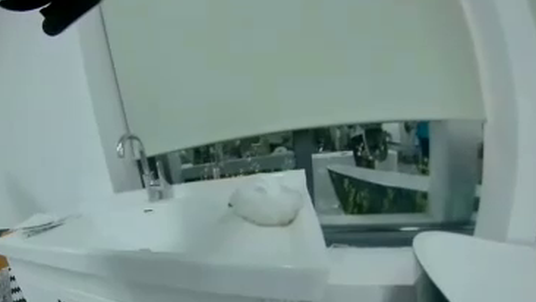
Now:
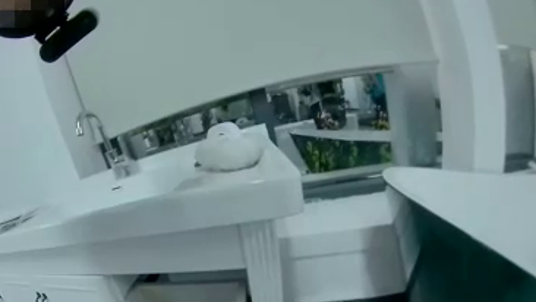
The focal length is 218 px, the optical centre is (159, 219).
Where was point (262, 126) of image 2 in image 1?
[301, 173]
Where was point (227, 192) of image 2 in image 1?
[256, 269]
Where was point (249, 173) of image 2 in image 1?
[281, 237]
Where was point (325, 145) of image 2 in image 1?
[361, 185]
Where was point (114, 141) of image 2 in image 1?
[152, 160]
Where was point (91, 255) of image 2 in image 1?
[117, 285]
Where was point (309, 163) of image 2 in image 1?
[343, 201]
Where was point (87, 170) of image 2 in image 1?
[121, 184]
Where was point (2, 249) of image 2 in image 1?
[30, 258]
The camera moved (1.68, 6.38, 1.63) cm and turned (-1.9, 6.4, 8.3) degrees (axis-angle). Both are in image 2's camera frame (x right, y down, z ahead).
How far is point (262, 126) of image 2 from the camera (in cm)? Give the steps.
Same point in image 1: (301, 173)
Lens distortion: too large to triangulate
Depth by eye ≈ 59.0 cm
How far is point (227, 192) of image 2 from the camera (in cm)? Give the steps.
Same point in image 1: (256, 269)
Lens distortion: too large to triangulate
Depth by eye ≈ 23.3 cm
